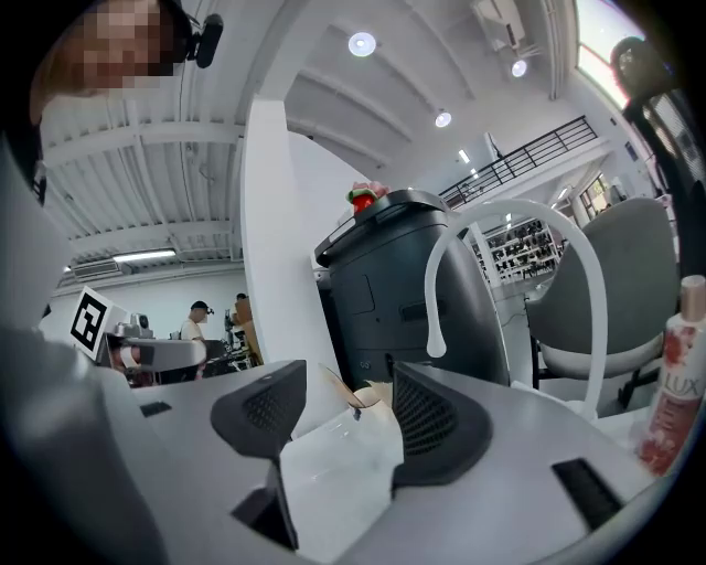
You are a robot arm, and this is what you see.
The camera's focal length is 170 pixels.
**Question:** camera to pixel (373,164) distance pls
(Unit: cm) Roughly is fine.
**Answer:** approximately 550 cm

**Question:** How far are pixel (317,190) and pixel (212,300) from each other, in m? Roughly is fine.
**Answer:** approximately 3.38 m

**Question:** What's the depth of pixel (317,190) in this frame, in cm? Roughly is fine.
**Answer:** approximately 215 cm

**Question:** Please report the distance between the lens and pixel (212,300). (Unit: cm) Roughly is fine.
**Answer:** approximately 319 cm

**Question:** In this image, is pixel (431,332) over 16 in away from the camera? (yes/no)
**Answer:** no

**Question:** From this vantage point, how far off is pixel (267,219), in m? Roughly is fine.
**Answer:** approximately 0.60 m

